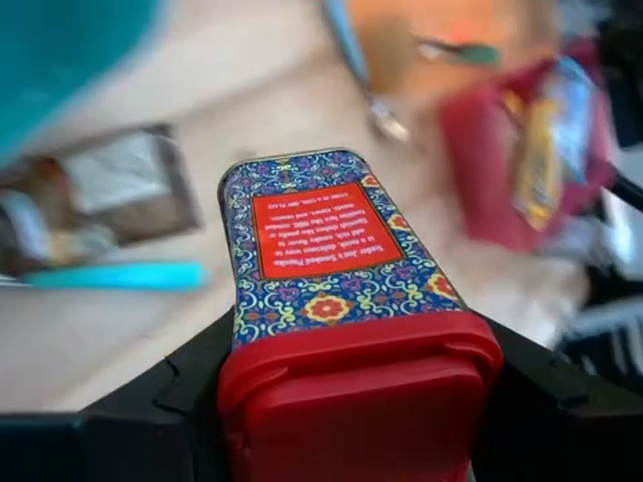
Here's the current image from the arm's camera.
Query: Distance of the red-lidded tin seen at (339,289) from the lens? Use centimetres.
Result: 7.8 centimetres.
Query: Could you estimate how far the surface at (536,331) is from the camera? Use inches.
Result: 24.7 inches.
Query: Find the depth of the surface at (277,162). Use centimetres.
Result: 12.3 centimetres.
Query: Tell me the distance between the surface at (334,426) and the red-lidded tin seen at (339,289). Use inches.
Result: 0.9 inches.
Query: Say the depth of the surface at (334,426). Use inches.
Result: 2.6 inches.
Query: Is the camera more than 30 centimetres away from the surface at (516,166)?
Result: Yes.
